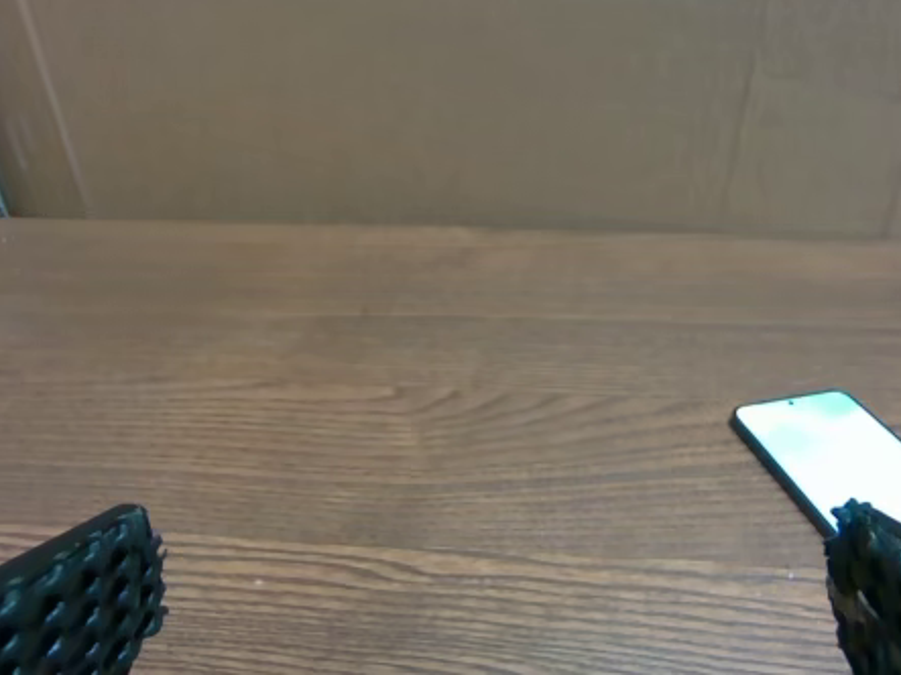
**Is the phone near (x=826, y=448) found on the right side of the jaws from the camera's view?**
Yep

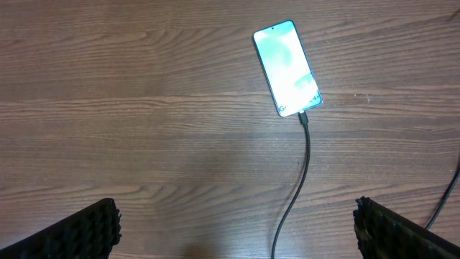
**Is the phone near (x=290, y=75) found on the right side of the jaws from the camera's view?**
Yep

